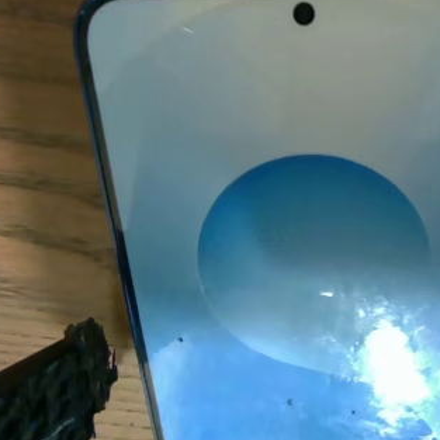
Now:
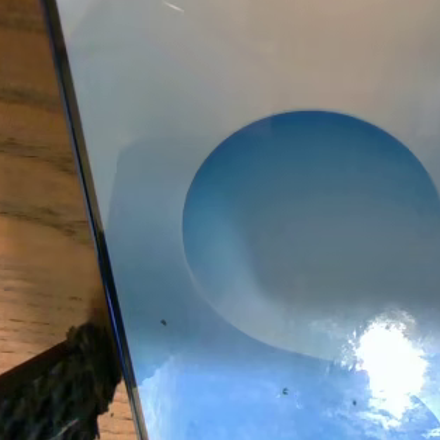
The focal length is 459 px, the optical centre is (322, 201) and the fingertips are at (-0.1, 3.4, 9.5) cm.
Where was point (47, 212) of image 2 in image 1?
[77, 242]
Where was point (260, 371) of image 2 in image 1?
[266, 384]
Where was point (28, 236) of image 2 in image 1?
[60, 263]
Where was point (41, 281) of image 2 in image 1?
[71, 303]
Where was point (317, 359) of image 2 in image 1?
[319, 372]
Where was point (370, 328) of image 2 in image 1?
[366, 343]
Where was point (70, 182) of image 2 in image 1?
[98, 214]
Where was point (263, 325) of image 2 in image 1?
[268, 341]
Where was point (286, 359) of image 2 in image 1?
[289, 372]
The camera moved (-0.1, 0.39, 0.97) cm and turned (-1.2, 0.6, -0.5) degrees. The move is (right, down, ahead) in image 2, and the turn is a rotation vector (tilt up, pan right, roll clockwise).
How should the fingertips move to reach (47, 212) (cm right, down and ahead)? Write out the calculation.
Same point in image 1: (77, 242)
Lens distortion: small
Corrected for the turn = (77, 242) rotated by (1.2, -0.6, 0.5) degrees = (71, 230)
Parallax in x = 71 - 47 = 24 px
Pixels from centre = 71 - 322 = -251 px
Depth = (focal length · move right - pixels from centre · move ahead) / parallax = (459 · (-0.1) - (-251) · 0.97) / 24 = (-45.9 - (-243.47)) / 24 = 197.57 / 24 = 8.2 cm
Right of the camera = (x - centre x) · depth / focal length = (47 - 322) · 8.2 / 459 = -4.9 cm
Down from the camera = (y - centre y) · depth / focal length = (212 - 201) · 8.2 / 459 = 0.2 cm
Offset = (right, down, depth) - fingertips = (-4.9, 0.2, 8.2) - (-0.1, 3.4, 9.5) = (-4.8, -3.2, -1.3) cm
Is that point where the fingertips would close? no
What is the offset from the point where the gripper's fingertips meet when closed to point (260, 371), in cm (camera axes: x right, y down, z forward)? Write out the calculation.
Same point in image 1: (266, 384)
Lens distortion: small
Corrected for the turn = (266, 384) rotated by (1.2, -0.6, 0.5) degrees = (260, 373)
Parallax in y = 373 - 371 = 2 px, too small to triangulate
Depth by eye ≈ 8.6 cm
Right of the camera = (x - centre x) · depth / focal length = (260 - 322) · 8.6 / 459 = -1.2 cm
Down from the camera = (y - centre y) · depth / focal length = (371 - 201) · 8.6 / 459 = 3.2 cm
Offset = (right, down, depth) - fingertips = (-1.2, 3.2, 8.6) - (-0.1, 3.4, 9.5) = (-1.1, -0.2, -0.9) cm
Is that point where the fingertips would close? yes
